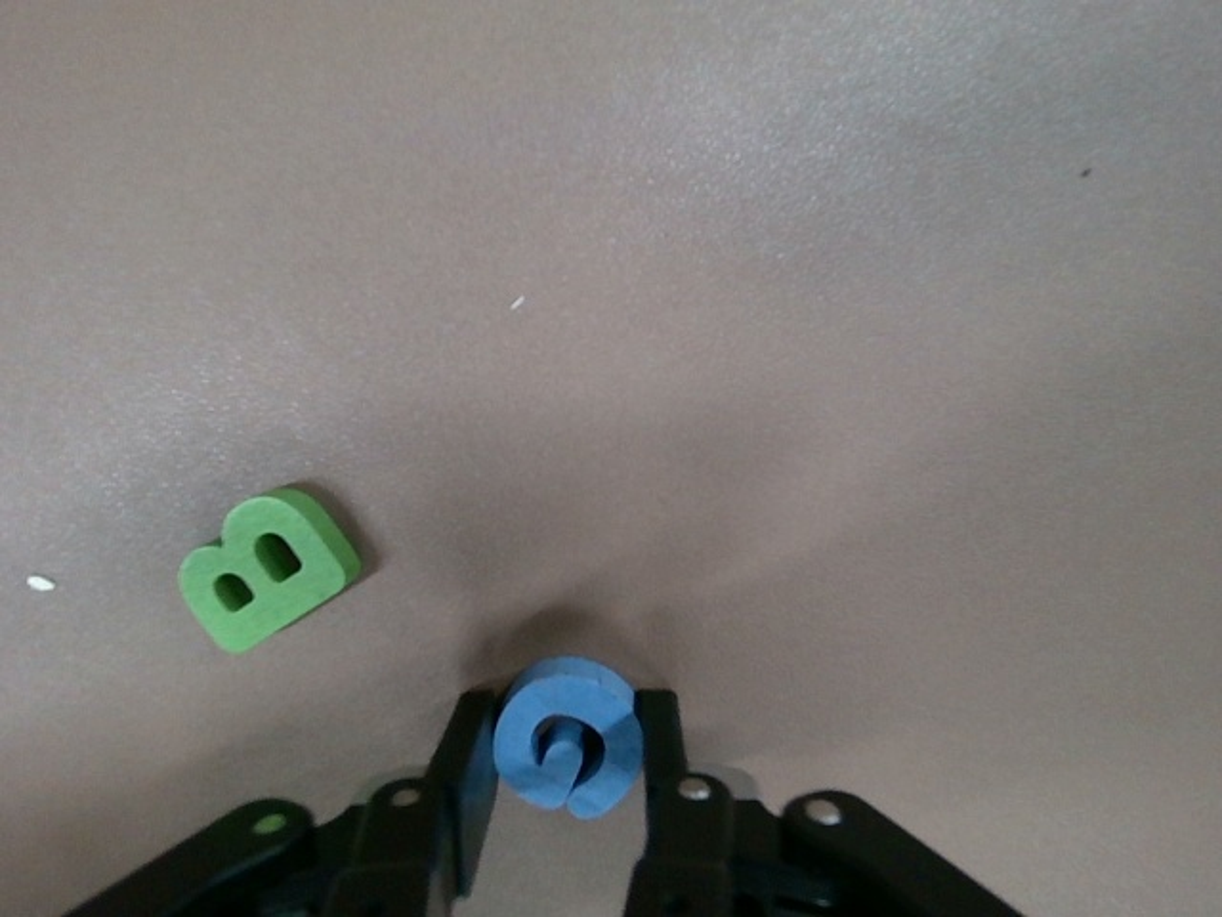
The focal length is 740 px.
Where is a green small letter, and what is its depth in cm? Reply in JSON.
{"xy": [281, 558], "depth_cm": 14.7}
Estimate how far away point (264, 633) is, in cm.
14.6
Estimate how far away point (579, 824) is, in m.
0.162
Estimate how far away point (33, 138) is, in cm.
13.6
